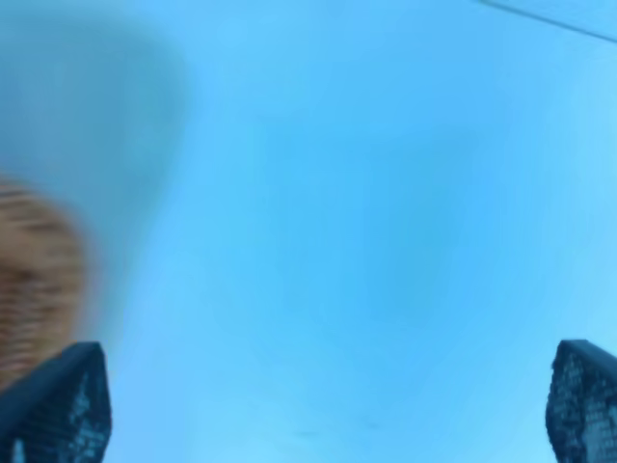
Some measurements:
[request] How far left or right of the fingertips is the basket at (x=34, y=280)?
[reply] 13.3 centimeters to the left
[request] How far does the hand need to go straight ahead to be even with the basket at (x=34, y=280)?
[reply] 16.4 centimeters
